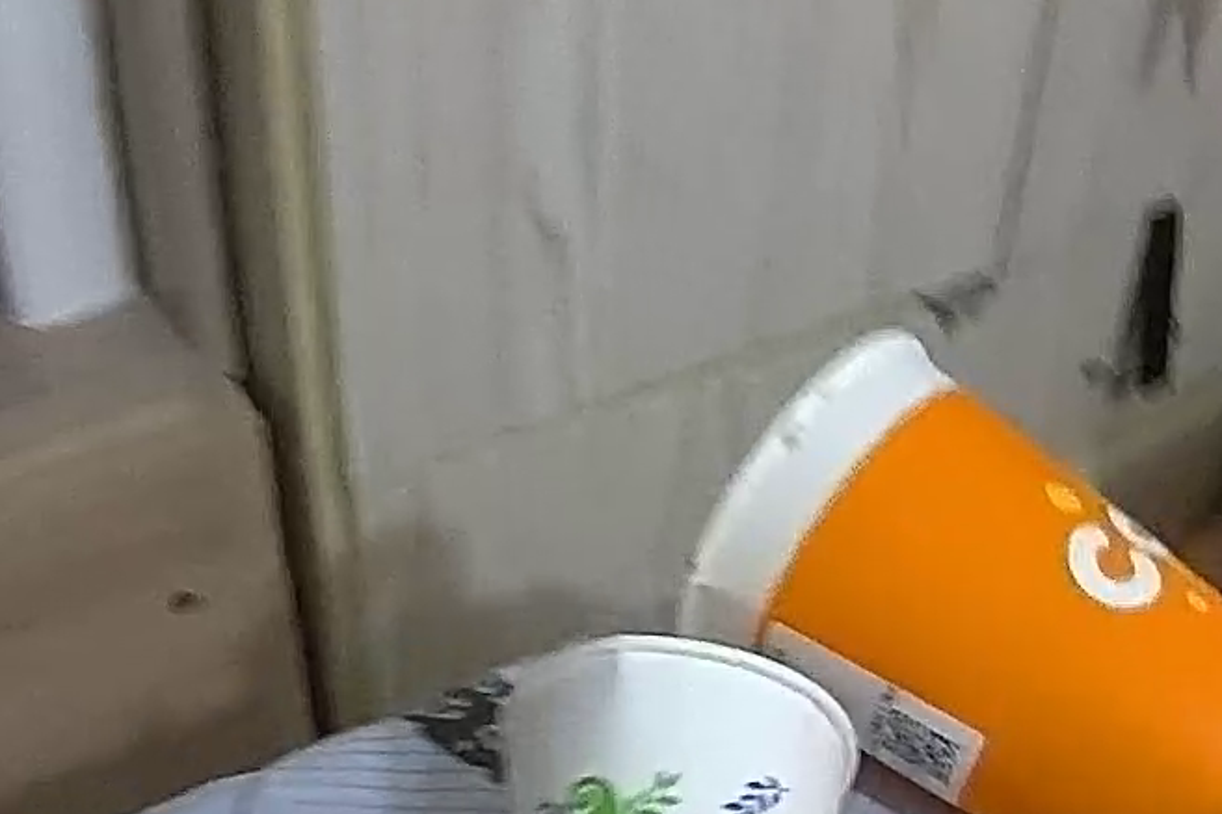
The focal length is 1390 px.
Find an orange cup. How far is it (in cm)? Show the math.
Pixel: (1014, 645)
Opposite edges: (940, 794), (1124, 517)
Apparent size = √((1124 − 940)² + (794 − 517)²) = 333 px
Real size ≈ 6.8 cm
Distance = focal length × real size / apparent size = 1390 × 6.8 / 333 = 28.4 cm
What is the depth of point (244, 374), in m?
0.58
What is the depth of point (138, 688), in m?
0.60
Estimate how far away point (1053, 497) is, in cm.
27.3
